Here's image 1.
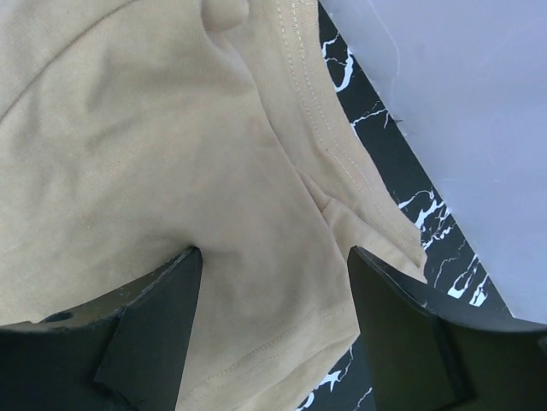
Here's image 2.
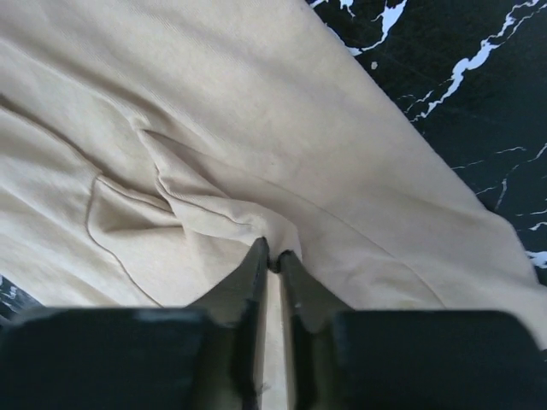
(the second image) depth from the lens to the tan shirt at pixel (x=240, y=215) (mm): 156
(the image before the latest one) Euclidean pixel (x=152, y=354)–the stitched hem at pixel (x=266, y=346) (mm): 94
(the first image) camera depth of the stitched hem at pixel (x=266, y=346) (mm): 173
